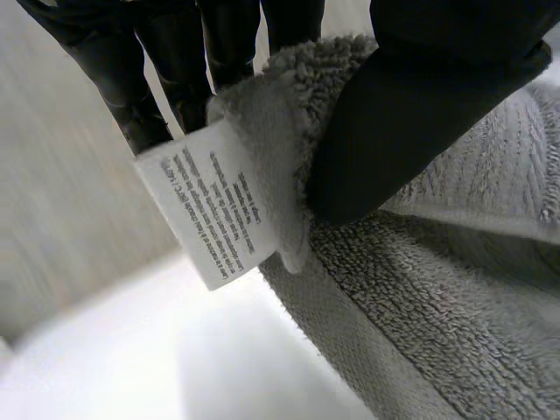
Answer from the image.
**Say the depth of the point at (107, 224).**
53.9 centimeters

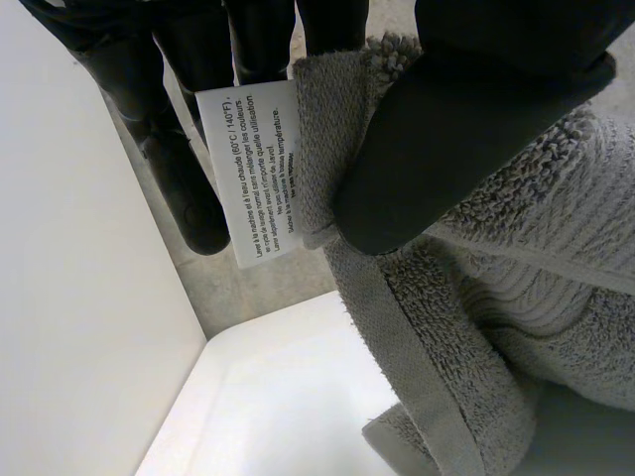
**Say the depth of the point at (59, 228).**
40.7 centimeters

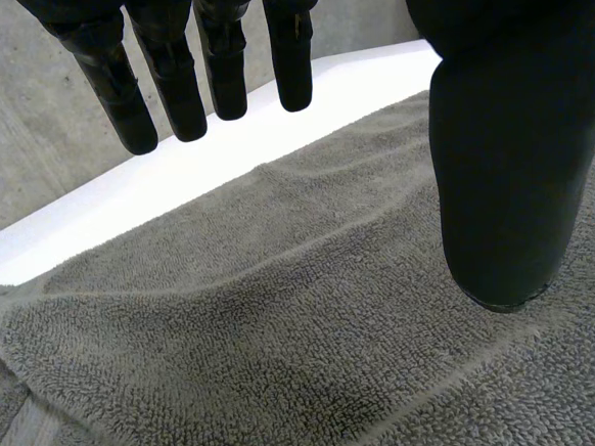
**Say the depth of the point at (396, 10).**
118.3 centimeters

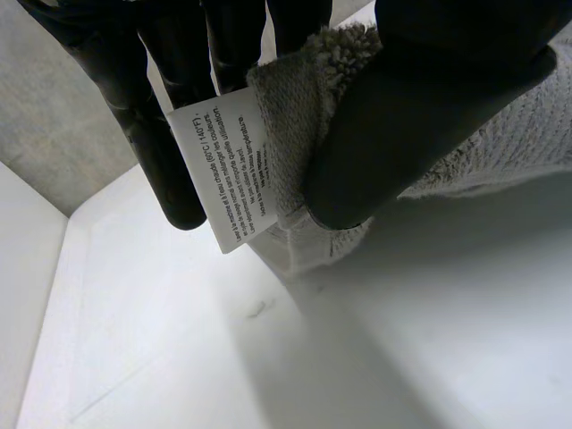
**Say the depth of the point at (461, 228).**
24.3 centimeters

